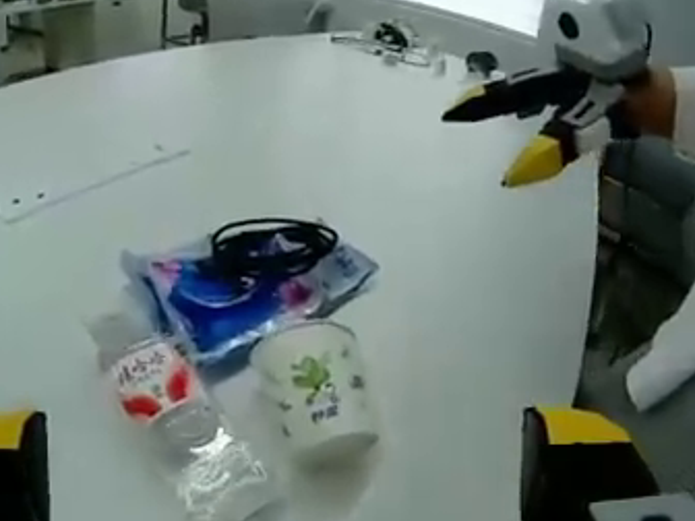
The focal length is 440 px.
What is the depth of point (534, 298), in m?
0.422
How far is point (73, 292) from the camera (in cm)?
36.2
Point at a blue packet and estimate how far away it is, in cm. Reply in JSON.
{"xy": [216, 313], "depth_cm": 33.0}
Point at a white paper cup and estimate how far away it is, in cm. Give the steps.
Pixel: (307, 362)
Edge pixels: (274, 407), (365, 376)
Apparent size = √((365 - 274)² + (407 - 376)²) = 96 px
Actual size ≈ 5.9 cm
Depth = focal length · actual size / apparent size = 440 · 5.9 / 96 = 27.0 cm
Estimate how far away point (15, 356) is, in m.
0.292
